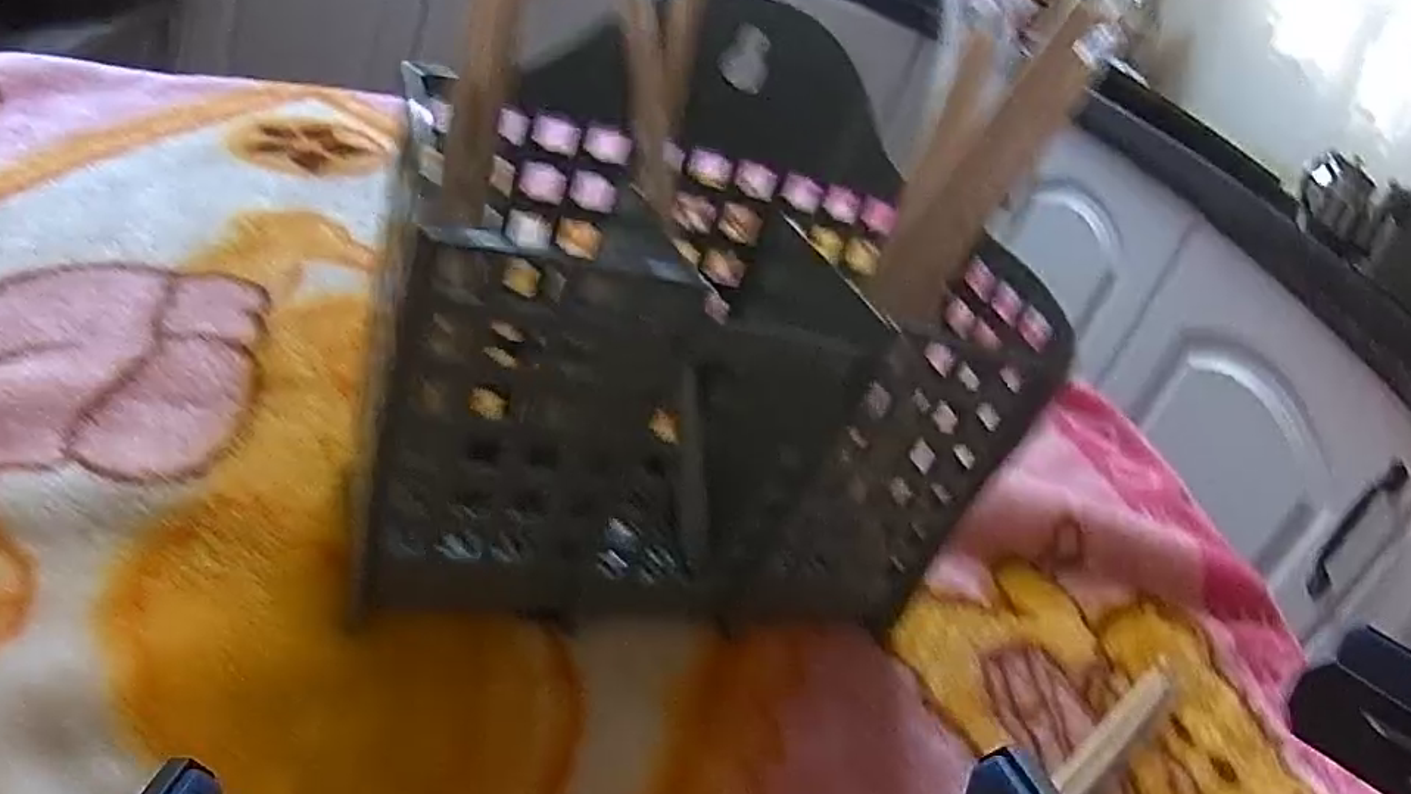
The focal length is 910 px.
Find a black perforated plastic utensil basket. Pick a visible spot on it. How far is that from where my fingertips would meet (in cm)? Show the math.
Where the fingertips would meet: pixel (578, 763), depth ~ 13.1 cm
Black perforated plastic utensil basket: pixel (611, 413), depth ~ 20.2 cm
Forward = object depth - fingertip depth = 20.2 - 13.1 = 7.1 cm
Right of the fingertips ~ 0.7 cm
Down from the fingertips ~ -6.0 cm
Total distance = sqrt(forward**2 + right**2 + down**2) = sqrt(7.1**2 + 0.7**2 + (-6.0)**2) = 9.3 cm
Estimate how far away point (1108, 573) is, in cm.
35.6
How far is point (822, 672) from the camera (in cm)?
26.3
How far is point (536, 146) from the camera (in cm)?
22.3
